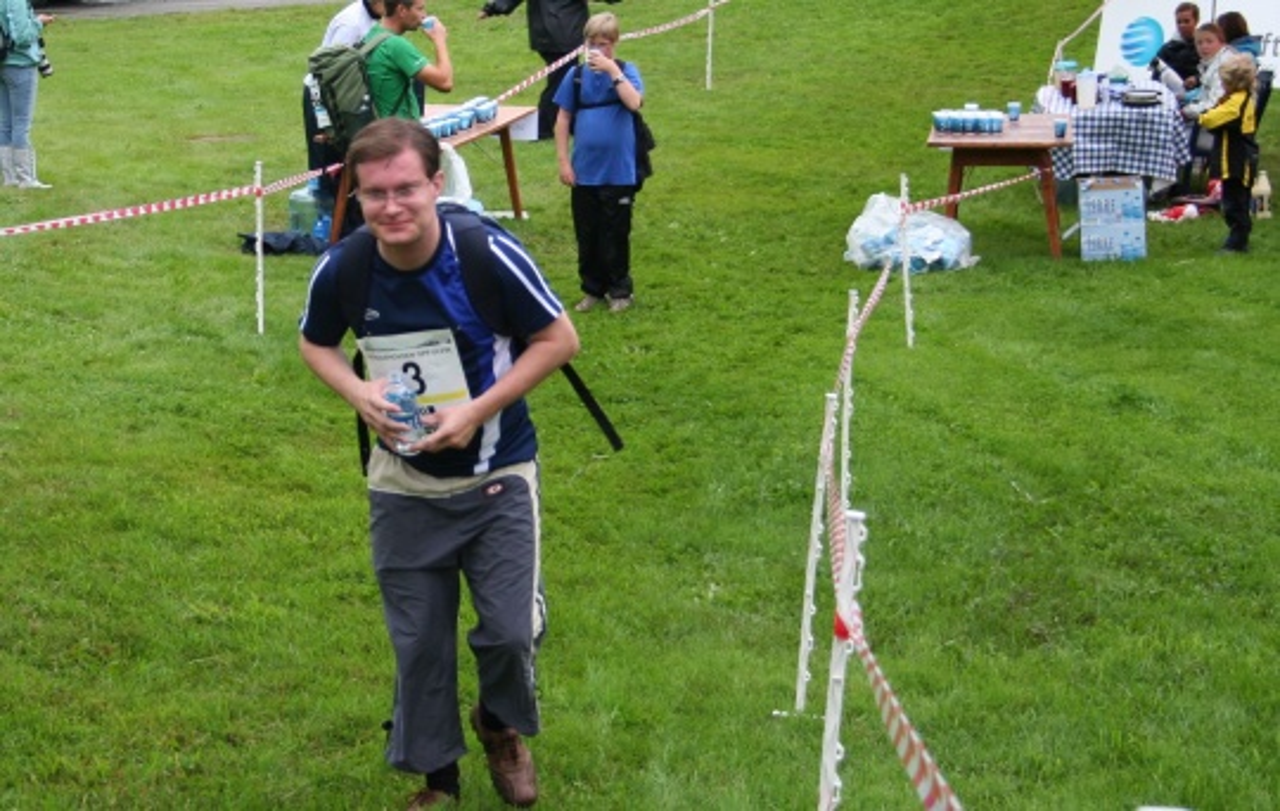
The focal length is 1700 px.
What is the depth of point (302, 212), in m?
12.770
